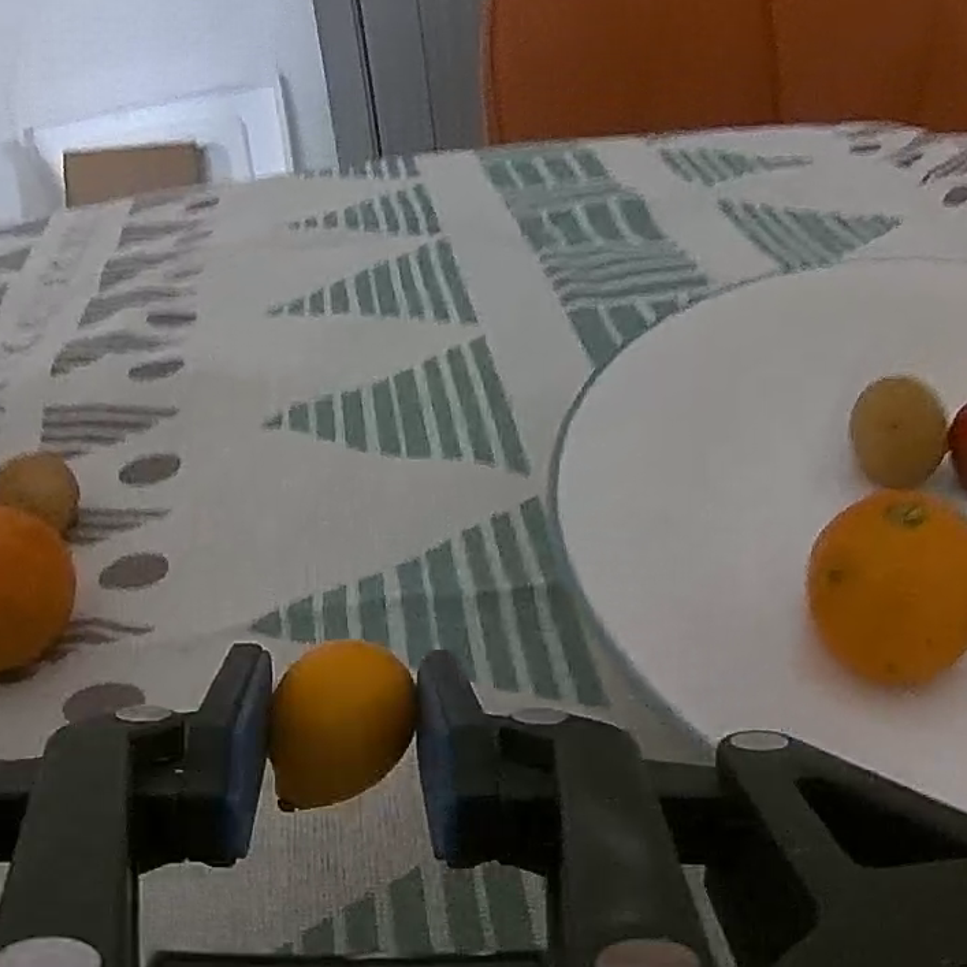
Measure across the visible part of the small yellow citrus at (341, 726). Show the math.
Real size ≈ 2.0 cm
Edges: (341, 640), (341, 802)
Size in the image = 802 - 640 = 162 px
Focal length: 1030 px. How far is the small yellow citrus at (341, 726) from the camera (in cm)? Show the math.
Depth = focal length * real size / size in the image = 1030 * 2.0 / 162 = 12.7 cm
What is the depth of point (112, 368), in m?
0.35
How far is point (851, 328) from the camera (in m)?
0.26
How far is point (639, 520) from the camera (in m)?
0.21
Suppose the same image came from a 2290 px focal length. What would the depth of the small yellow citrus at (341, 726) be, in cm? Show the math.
Depth = focal length * real size / size in the image = 2290 * 2.0 / 162 = 28.3 cm
